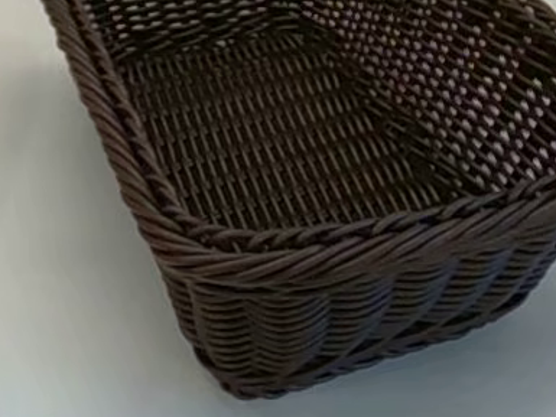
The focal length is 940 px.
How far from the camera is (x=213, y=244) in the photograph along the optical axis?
27.4 cm

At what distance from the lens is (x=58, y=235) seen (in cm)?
41.5

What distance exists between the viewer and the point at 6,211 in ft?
1.400

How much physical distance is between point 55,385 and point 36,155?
149 mm

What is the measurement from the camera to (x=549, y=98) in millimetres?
374

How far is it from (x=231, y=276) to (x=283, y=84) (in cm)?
24.5

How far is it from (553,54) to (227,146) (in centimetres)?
16.3

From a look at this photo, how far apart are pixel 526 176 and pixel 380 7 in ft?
0.483

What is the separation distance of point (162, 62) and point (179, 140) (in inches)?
3.03

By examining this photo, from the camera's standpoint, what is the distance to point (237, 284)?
0.274 meters

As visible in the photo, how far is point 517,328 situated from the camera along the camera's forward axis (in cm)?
37.7

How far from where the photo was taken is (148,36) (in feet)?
1.717

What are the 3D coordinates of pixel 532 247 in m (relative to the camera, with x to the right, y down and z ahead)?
(0.086, 0.013, 0.320)

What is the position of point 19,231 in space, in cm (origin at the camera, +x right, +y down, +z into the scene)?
(-11.7, 1.0, 41.6)

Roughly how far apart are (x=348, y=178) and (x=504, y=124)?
0.079m

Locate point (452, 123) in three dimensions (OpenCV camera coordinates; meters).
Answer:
(0.080, -0.039, 0.431)

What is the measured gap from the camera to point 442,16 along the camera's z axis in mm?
438

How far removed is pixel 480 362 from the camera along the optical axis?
0.362m
